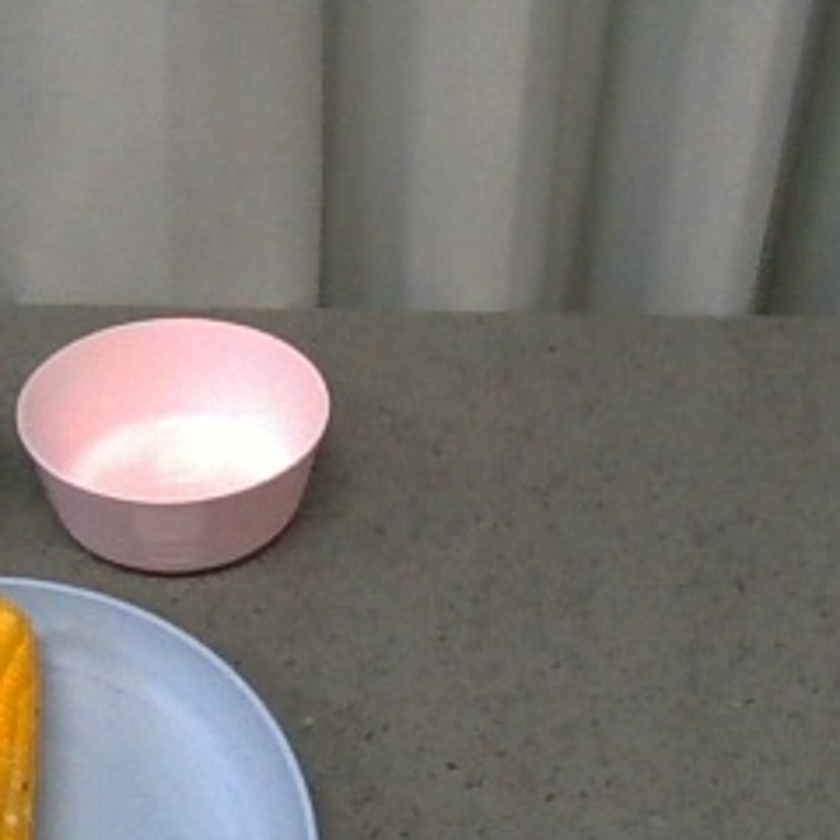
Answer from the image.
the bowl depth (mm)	585
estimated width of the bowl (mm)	112
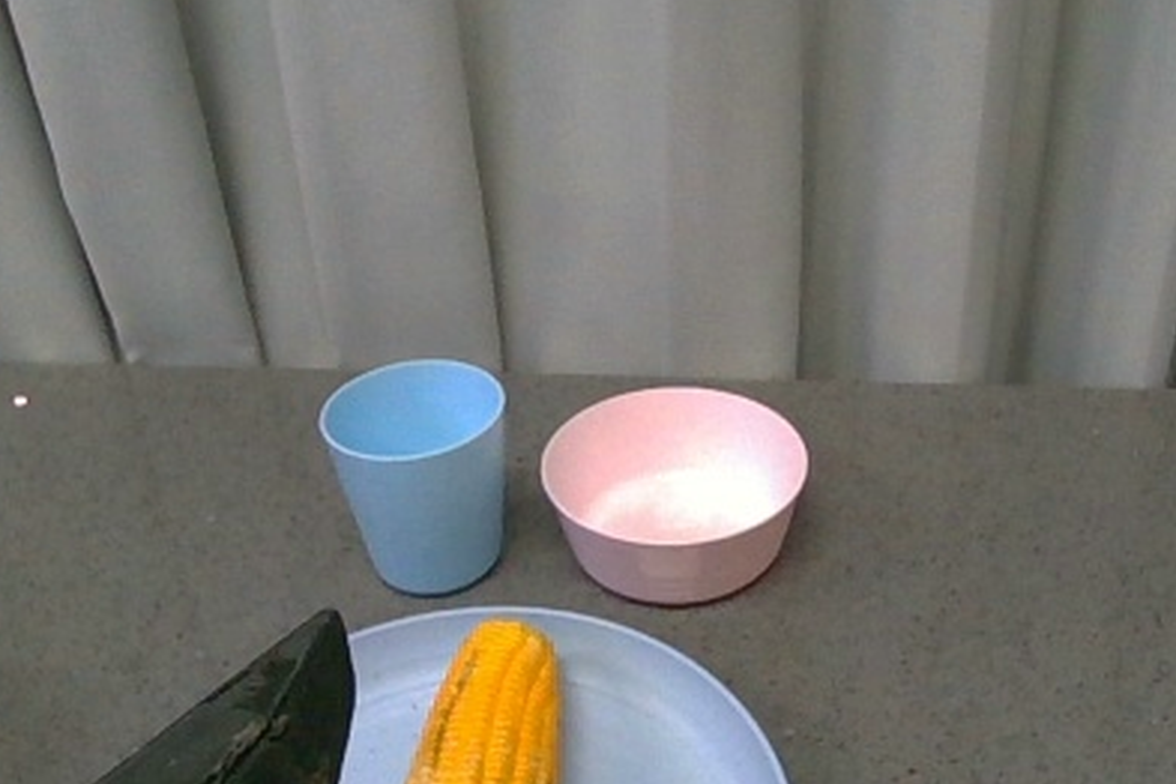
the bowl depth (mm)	585
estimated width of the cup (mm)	68
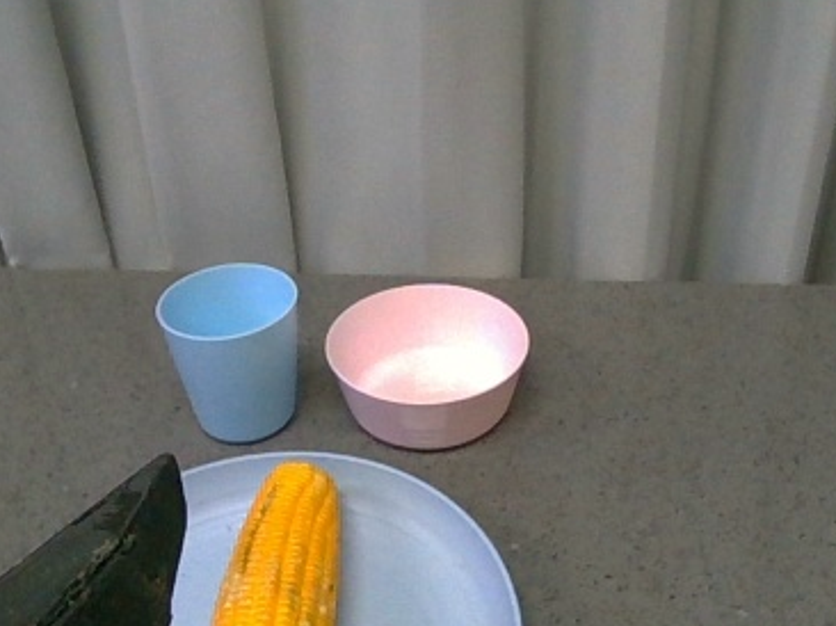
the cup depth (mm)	508
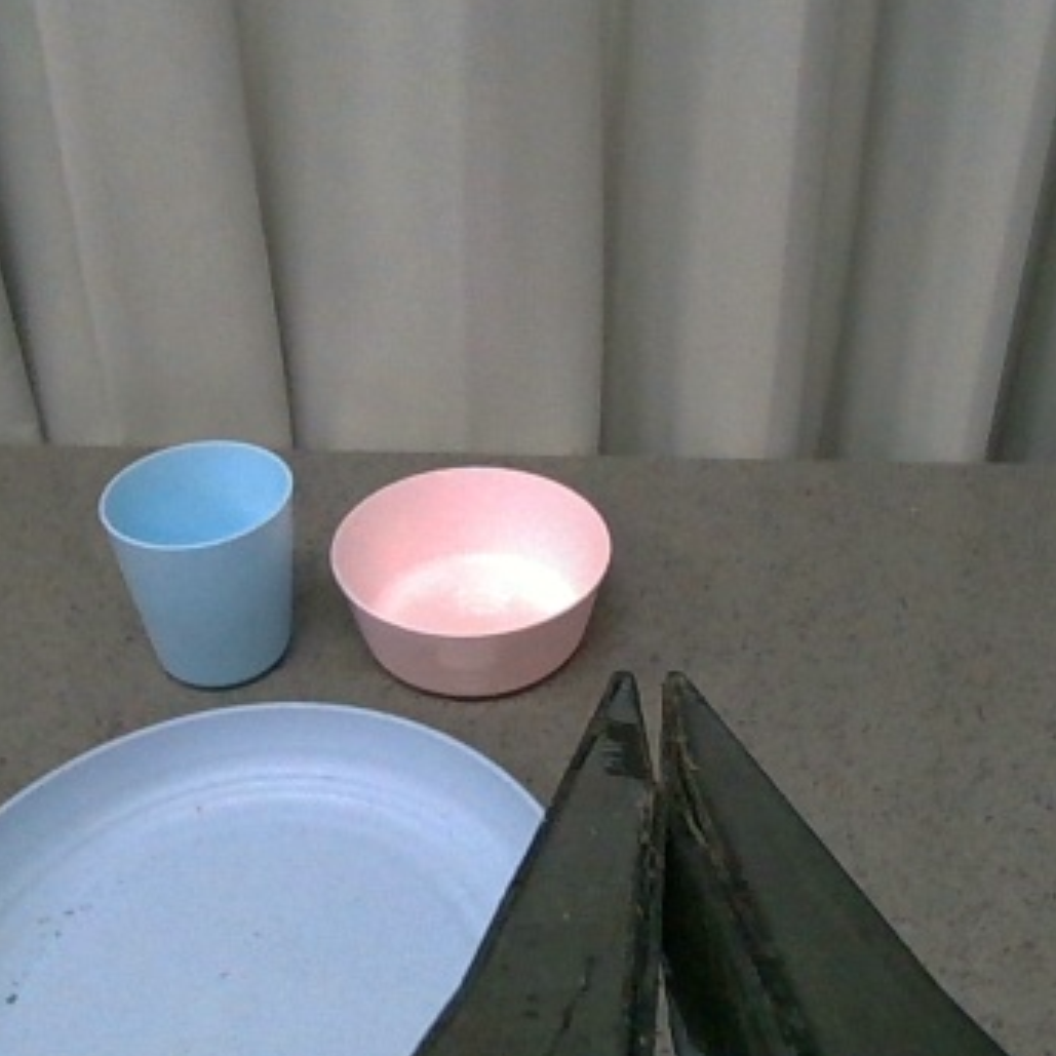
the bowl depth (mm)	576
